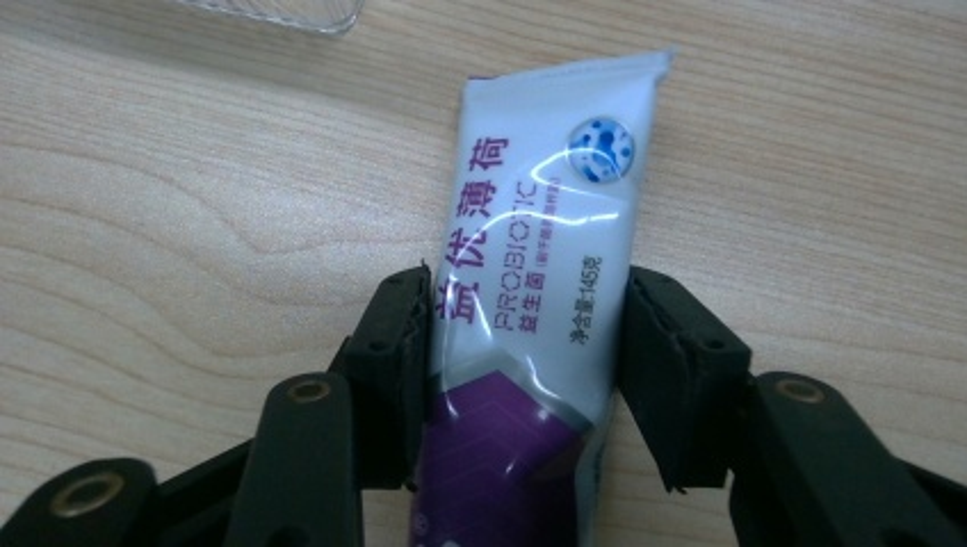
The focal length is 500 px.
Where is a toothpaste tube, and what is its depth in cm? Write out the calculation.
Location: (555, 121)
Opposite edges: (436, 284), (619, 311)
Size in pixels = √((619 - 436)² + (311 - 284)²) = 185 px
True size ≈ 3.1 cm
Distance = focal length × true size / size in pixels = 500 × 3.1 / 185 = 8.4 cm
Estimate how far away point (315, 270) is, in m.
0.114
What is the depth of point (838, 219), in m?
0.114
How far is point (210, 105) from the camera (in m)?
0.119
